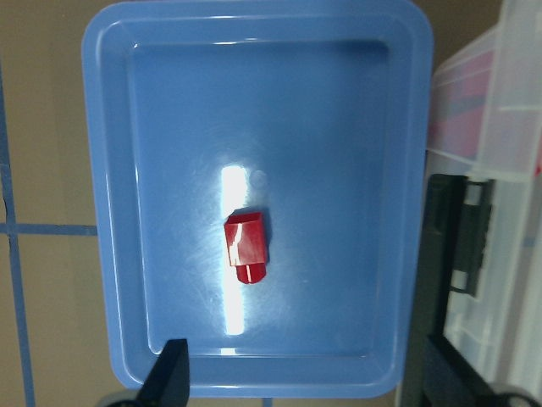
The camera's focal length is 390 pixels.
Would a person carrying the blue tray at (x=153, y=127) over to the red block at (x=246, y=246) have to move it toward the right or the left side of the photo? Right.
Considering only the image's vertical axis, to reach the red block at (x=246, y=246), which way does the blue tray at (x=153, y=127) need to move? Down.
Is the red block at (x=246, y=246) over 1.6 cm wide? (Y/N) Y.
